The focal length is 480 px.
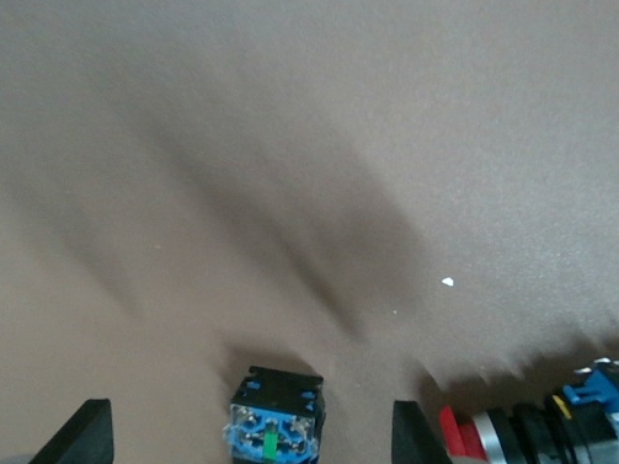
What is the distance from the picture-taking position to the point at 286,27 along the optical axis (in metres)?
0.17

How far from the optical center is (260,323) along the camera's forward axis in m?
0.20

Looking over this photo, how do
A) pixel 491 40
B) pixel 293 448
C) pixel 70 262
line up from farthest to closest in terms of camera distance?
pixel 70 262, pixel 293 448, pixel 491 40

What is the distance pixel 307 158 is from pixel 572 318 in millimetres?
113

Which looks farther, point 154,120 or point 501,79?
point 154,120

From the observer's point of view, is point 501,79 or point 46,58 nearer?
point 501,79

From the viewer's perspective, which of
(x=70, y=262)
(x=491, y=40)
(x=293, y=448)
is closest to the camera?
(x=491, y=40)

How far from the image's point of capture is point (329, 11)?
0.16 metres

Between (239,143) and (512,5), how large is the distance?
10.0 centimetres

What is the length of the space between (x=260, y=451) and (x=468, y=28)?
167mm

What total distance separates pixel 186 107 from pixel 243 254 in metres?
0.06

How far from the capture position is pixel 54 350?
0.22 metres

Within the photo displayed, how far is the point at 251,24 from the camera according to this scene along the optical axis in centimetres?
16.6

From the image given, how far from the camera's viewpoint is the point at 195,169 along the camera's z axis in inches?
7.22

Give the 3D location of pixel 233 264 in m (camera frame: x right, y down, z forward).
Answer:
(-0.031, 0.013, 0.192)

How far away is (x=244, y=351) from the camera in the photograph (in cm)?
20.2

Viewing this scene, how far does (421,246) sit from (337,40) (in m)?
0.08

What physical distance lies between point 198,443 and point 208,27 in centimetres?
18.0

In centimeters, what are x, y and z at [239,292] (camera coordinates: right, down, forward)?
(-2.9, 2.5, 19.5)

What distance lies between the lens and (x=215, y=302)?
198 mm

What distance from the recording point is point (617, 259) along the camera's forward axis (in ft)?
0.56

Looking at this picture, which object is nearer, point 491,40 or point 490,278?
point 491,40

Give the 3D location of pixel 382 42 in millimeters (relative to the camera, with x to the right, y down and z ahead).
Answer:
(24, -63, 162)
